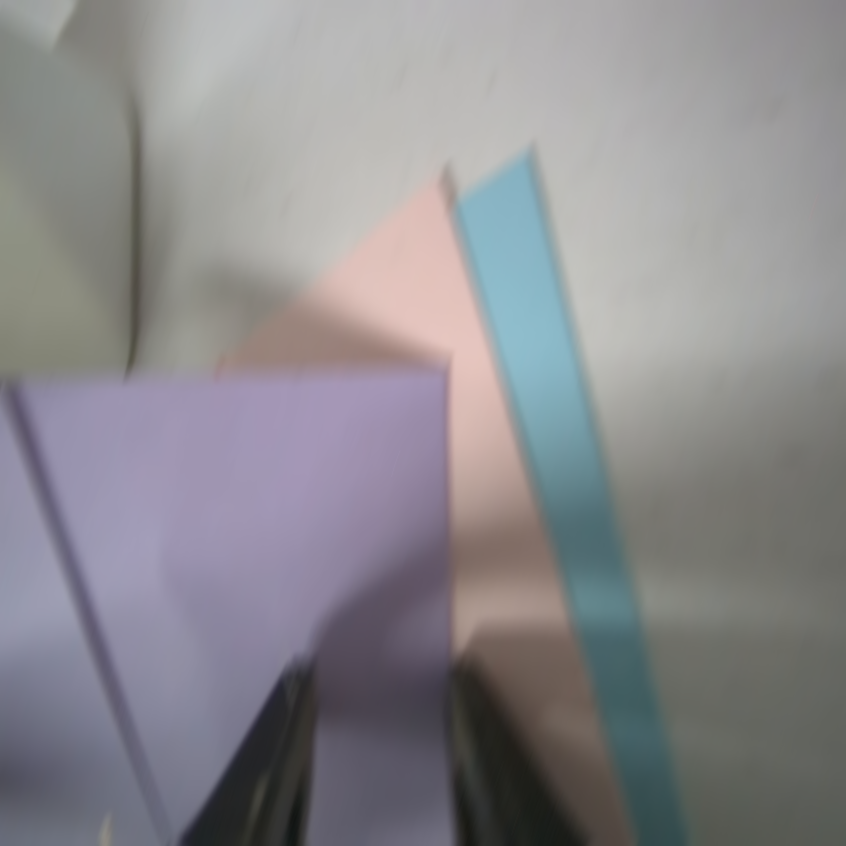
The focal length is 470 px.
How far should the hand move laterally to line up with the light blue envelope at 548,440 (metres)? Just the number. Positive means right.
0.031

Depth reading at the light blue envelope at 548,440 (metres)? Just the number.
0.086

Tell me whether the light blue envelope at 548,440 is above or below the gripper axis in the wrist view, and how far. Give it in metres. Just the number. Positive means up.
0.047

